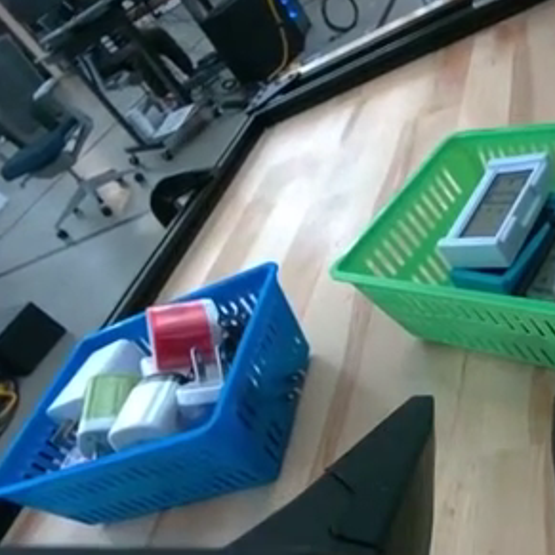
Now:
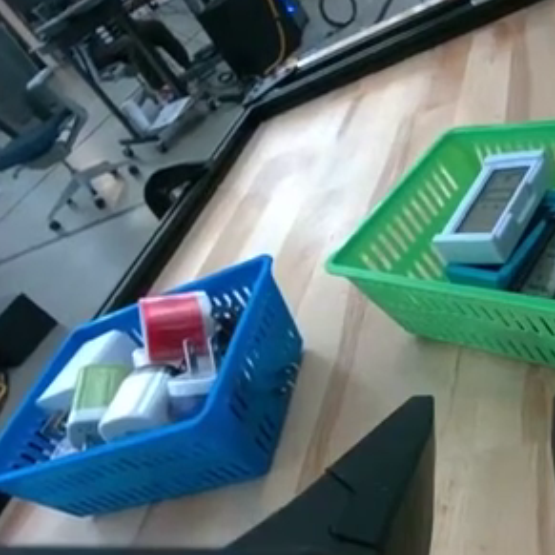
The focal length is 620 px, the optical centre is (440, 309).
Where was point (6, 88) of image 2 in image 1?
[13, 99]
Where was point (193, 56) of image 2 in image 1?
[197, 63]
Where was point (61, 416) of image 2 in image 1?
[71, 425]
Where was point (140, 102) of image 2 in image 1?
[144, 110]
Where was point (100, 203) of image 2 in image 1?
[106, 211]
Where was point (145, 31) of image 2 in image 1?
[149, 39]
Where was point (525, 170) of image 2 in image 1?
[528, 173]
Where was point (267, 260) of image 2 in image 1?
[273, 267]
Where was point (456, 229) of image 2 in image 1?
[461, 233]
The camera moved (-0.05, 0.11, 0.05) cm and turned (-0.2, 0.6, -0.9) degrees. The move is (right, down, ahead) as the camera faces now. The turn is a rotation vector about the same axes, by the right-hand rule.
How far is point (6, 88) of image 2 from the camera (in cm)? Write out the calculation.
Same point in image 1: (13, 99)
Lens distortion: too large to triangulate
Depth ≈ 360.0 cm
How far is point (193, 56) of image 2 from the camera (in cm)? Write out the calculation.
Same point in image 1: (197, 63)
Lens distortion: small
Corrected for the turn = (197, 63) rotated by (0.2, -0.6, 0.9) degrees = (193, 56)
Parallax in x = 193 − 193 = 0 px, too small to triangulate
Depth ≈ 433.2 cm
